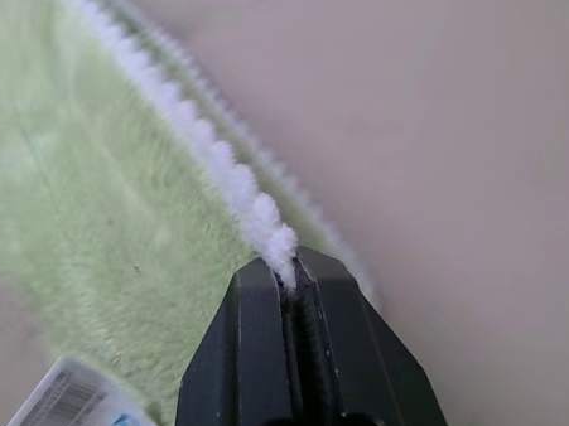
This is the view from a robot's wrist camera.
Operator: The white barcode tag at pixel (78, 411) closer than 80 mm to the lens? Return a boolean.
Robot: False
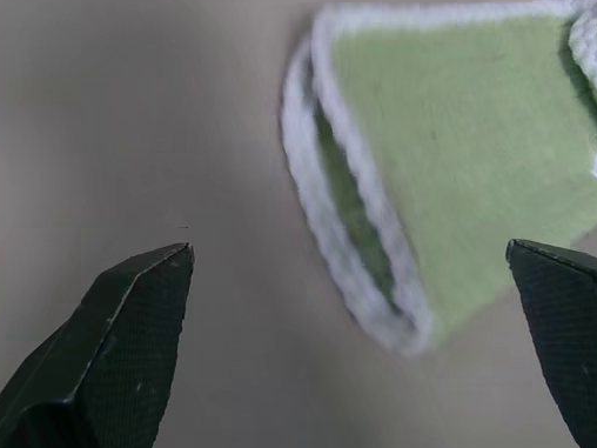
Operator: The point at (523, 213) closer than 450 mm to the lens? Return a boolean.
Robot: True
